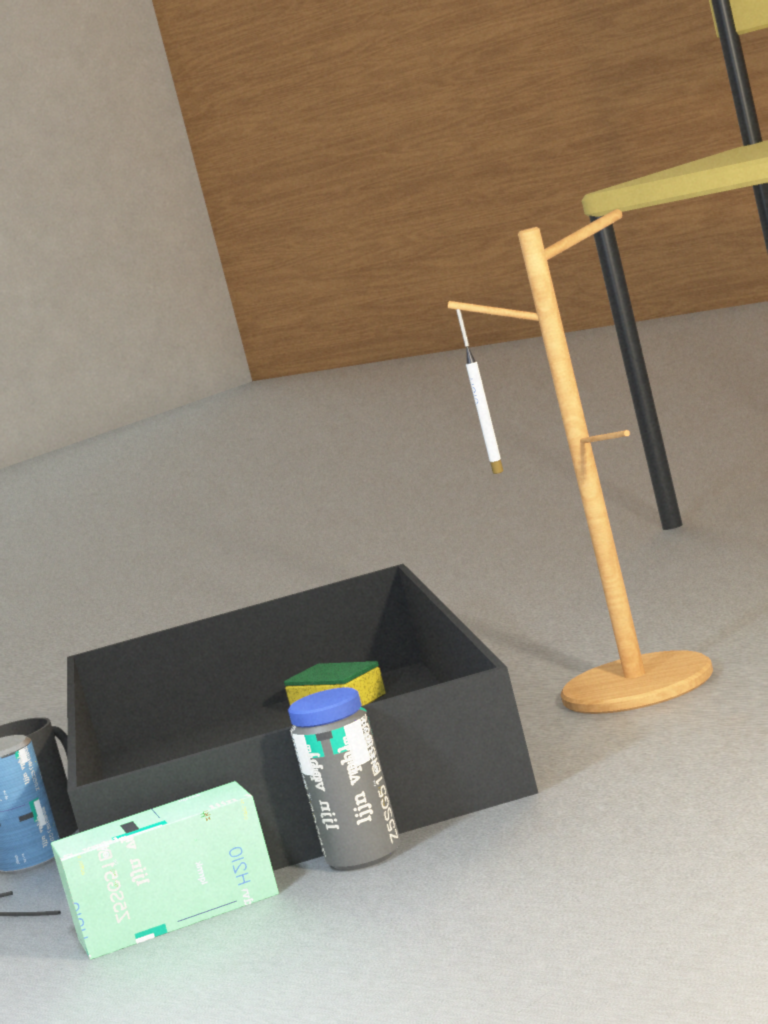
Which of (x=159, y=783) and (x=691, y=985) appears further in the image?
(x=159, y=783)

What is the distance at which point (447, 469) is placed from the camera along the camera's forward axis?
3911mm

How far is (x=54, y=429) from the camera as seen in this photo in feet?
19.779

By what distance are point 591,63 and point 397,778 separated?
3743mm

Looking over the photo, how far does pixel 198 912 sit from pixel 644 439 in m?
1.260

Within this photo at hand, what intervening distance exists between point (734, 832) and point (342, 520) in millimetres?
1981

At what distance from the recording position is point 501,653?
2.478 m

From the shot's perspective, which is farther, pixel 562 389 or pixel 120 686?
pixel 120 686

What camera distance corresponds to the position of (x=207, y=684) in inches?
97.91

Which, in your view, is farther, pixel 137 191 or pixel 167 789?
pixel 137 191

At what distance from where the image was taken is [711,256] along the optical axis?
17.392 ft

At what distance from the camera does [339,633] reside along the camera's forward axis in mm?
2502

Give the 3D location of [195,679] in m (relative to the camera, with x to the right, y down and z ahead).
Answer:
(-0.216, 0.192, 2.484)

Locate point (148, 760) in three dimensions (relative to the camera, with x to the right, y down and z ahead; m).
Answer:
(-0.260, 0.274, 2.392)

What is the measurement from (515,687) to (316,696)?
1.580 ft

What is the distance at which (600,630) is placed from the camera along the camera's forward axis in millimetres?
2467

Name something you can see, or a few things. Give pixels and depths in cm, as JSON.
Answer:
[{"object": "box", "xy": [164, 869], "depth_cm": 181.6}, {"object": "jar", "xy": [343, 779], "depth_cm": 184.1}]

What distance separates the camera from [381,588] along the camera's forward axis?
8.208ft
